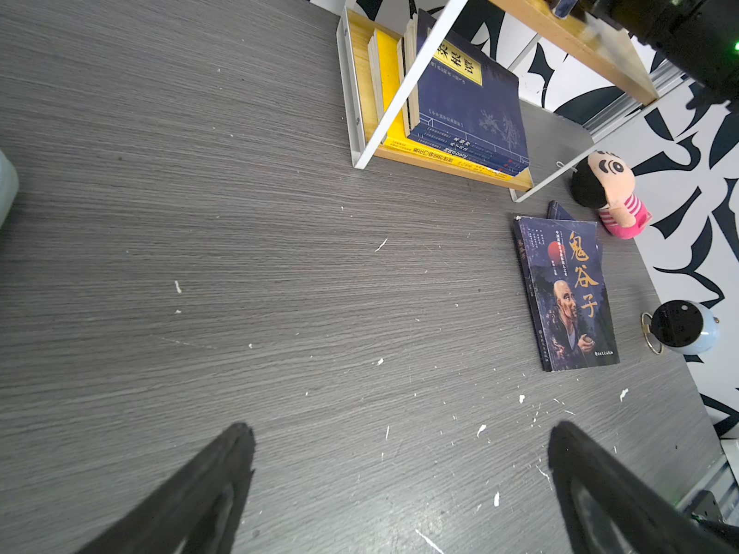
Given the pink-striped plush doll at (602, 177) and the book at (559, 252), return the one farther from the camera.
The pink-striped plush doll

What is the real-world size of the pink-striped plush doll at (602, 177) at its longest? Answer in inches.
About 6.9 in

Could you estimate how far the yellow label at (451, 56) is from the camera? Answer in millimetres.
About 375 mm

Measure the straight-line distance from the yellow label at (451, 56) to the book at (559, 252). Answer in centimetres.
About 30.2 cm

